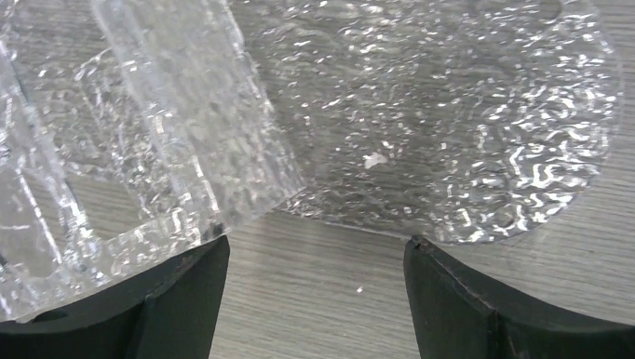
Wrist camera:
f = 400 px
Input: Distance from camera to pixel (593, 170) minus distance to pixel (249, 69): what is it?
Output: around -0.030 metres
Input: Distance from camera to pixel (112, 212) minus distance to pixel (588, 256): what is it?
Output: around 0.056 metres
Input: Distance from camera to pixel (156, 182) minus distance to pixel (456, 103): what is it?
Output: around 0.041 metres
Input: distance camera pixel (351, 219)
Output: around 0.188 metres
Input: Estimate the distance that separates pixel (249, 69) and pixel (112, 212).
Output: around 0.112 metres
